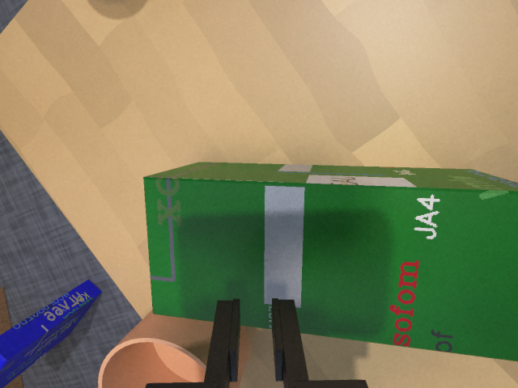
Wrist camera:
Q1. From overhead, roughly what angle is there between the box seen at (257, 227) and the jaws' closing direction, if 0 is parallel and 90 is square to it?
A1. 1°.

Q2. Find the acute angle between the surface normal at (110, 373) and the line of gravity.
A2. 90°.

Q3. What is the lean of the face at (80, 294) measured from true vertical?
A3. 0°.

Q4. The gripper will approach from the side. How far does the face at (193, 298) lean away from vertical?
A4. 90°.

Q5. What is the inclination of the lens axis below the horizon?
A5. 73°.

